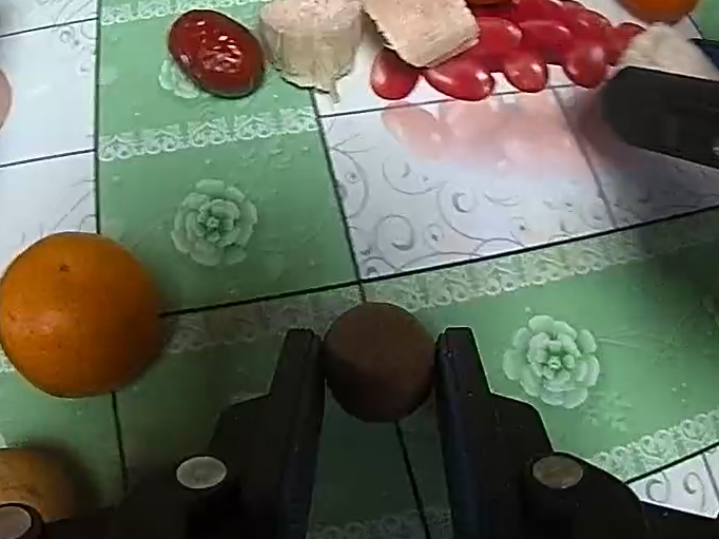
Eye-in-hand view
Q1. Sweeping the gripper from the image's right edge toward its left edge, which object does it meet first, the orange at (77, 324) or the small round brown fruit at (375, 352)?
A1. the small round brown fruit

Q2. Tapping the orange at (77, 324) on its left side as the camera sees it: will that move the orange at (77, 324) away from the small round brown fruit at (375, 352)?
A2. no

